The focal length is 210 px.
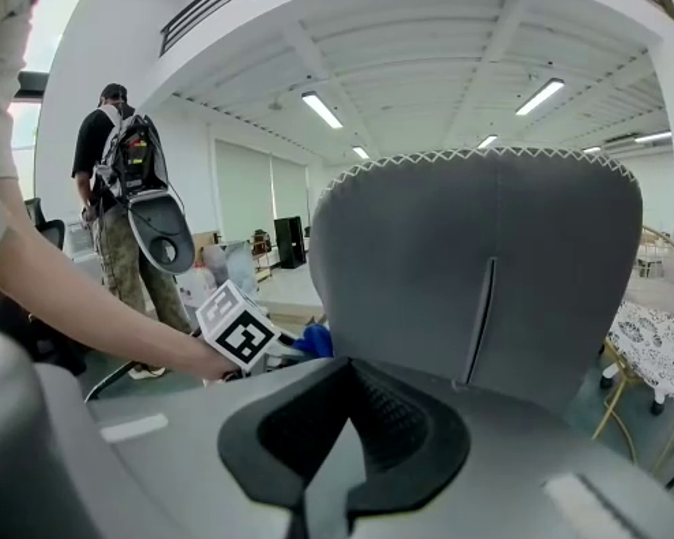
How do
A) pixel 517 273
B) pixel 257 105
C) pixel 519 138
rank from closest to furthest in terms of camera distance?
pixel 517 273 → pixel 257 105 → pixel 519 138

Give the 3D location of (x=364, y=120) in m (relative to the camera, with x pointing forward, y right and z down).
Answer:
(3.562, 0.529, -2.998)

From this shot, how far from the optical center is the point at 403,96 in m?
2.57

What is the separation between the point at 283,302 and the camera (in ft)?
8.90

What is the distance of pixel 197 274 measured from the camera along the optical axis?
2.38 m

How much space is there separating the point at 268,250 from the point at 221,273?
5.038ft

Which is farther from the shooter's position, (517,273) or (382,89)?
(382,89)

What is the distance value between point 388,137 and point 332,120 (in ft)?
7.51

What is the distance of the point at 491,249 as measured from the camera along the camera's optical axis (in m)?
0.13

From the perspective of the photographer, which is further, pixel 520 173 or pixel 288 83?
pixel 288 83

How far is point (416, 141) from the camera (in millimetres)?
4681

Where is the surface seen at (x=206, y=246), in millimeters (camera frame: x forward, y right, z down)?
(2906, -2007, -338)

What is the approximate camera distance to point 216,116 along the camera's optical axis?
263.6 cm

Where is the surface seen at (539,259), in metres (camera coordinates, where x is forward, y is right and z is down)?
(0.119, 0.158, -0.006)

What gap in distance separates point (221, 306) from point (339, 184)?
0.19 m

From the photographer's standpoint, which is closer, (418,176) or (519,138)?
(418,176)

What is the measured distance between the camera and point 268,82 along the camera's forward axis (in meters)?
2.09

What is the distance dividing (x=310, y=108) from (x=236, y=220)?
242.5 centimetres

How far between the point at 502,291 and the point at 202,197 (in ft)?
12.15

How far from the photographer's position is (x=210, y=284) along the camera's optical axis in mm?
2679

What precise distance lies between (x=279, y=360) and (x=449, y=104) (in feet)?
14.28

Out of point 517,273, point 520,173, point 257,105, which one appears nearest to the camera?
point 520,173

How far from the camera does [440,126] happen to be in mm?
3627
